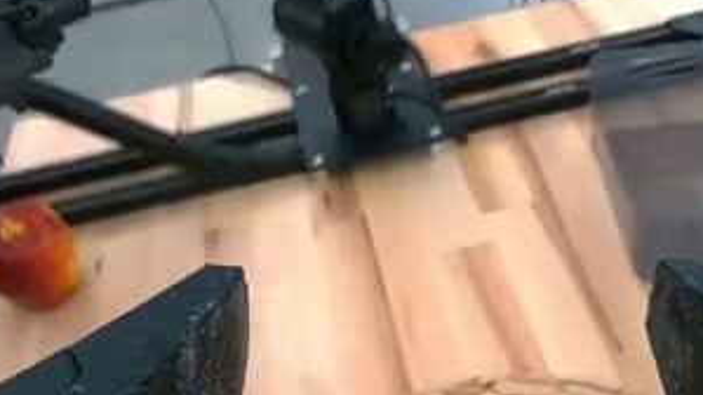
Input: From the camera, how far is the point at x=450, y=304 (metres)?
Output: about 0.570 metres
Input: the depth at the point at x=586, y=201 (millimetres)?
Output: about 622 millimetres
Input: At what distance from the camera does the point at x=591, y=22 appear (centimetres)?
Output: about 79.2 centimetres
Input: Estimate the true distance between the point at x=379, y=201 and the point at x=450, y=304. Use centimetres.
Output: about 12.8 centimetres
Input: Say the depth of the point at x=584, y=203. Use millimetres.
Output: about 620 millimetres
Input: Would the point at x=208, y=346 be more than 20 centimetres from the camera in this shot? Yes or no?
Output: no
